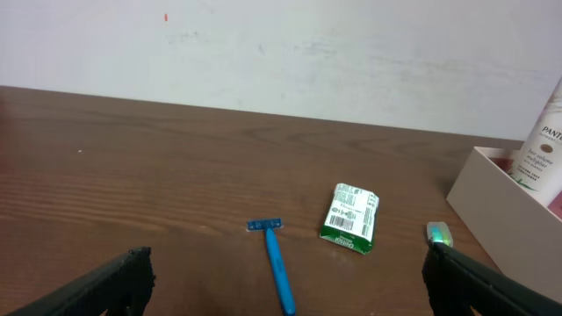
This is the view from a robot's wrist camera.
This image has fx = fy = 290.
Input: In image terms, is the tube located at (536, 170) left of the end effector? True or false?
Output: False.
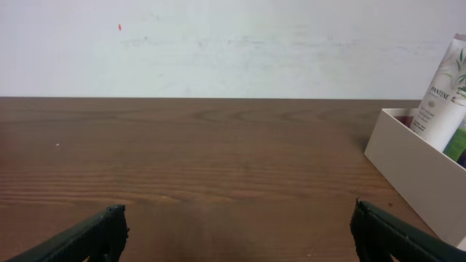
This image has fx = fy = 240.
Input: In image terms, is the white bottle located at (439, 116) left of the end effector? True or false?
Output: False.
